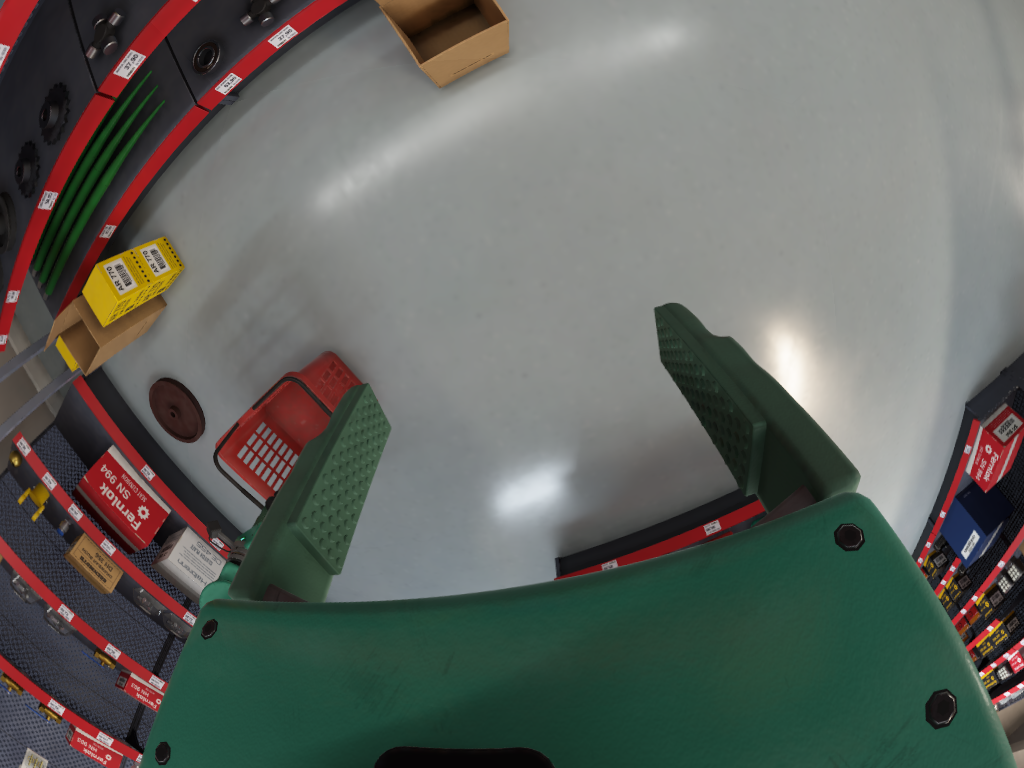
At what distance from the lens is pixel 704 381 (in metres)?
0.100

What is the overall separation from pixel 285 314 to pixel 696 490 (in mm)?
1401

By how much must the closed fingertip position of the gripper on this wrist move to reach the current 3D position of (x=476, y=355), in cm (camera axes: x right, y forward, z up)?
(-9.1, 90.5, 6.8)

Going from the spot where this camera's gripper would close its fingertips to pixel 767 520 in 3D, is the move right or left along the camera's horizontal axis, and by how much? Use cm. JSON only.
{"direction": "right", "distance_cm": 4.2}

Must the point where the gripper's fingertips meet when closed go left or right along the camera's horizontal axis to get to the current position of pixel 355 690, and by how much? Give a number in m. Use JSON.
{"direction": "left", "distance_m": 0.019}

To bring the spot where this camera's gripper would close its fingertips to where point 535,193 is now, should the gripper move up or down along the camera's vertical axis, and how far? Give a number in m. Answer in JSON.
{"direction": "up", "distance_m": 0.416}

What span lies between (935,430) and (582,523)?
1.817 meters

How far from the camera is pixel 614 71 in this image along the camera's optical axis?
70.4 cm

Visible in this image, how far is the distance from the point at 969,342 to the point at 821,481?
2179 mm

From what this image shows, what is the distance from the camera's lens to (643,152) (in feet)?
2.616

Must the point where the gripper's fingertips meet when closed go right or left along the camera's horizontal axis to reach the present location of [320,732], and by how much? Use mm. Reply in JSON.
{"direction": "left", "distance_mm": 23}

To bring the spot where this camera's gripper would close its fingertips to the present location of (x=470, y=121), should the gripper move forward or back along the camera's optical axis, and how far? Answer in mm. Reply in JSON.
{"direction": "forward", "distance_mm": 621}

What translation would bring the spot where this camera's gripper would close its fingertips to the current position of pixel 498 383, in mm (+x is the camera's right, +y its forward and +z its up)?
(-36, 946, -3)

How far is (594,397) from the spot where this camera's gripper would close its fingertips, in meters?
0.997

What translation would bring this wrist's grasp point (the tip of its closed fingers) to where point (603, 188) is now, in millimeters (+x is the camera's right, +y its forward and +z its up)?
(204, 697, 433)

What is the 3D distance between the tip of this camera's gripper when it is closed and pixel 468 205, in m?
0.823

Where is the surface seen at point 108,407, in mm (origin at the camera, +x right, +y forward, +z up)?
(-1503, 1024, -88)

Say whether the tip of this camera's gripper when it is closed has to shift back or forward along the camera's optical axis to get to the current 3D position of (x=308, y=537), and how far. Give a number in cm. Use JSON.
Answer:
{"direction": "back", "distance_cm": 5.5}

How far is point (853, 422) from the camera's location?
1.190 metres

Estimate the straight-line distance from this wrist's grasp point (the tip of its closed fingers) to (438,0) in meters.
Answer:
0.836
